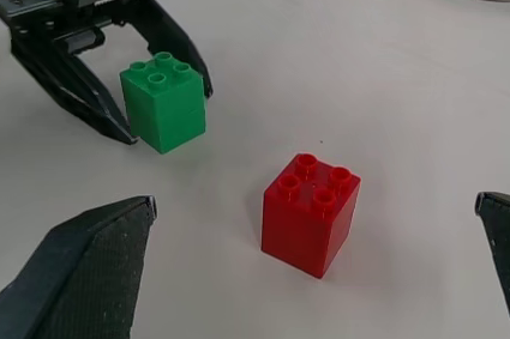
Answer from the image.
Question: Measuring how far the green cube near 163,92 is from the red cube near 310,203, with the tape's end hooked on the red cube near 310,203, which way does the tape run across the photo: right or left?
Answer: left

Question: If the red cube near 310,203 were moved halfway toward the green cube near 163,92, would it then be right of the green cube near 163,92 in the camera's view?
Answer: yes

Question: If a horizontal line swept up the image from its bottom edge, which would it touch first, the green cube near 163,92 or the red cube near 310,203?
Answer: the red cube

